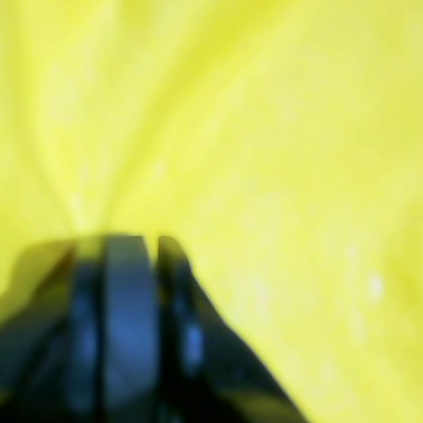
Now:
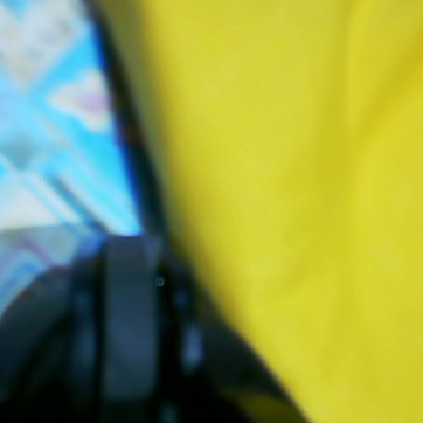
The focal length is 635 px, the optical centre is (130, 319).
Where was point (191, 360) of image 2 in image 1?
on the gripper
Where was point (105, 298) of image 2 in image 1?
on the gripper
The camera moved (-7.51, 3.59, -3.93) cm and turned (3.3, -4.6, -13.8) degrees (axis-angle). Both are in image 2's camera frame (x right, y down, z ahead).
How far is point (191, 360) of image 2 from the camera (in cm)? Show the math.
Match in image 1: it moves with the camera, so can't triangulate
Depth by eye ≈ 9.3 cm
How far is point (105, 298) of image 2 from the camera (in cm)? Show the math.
Match in image 1: it moves with the camera, so can't triangulate
Depth by eye ≈ 9.7 cm
